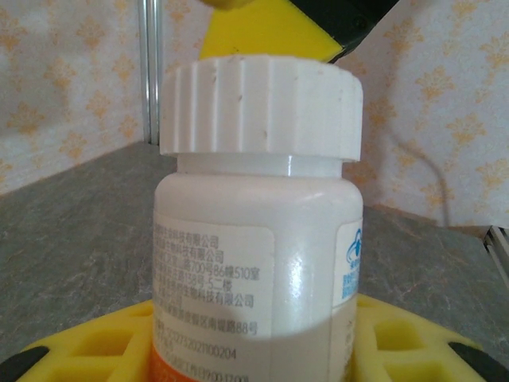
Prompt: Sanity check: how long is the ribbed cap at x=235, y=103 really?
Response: 3.8 centimetres

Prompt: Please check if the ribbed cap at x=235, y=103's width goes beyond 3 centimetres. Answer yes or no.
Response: No

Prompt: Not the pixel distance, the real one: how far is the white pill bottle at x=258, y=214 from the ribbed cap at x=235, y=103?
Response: 1.8 centimetres

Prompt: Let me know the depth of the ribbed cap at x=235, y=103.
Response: 4.9 centimetres

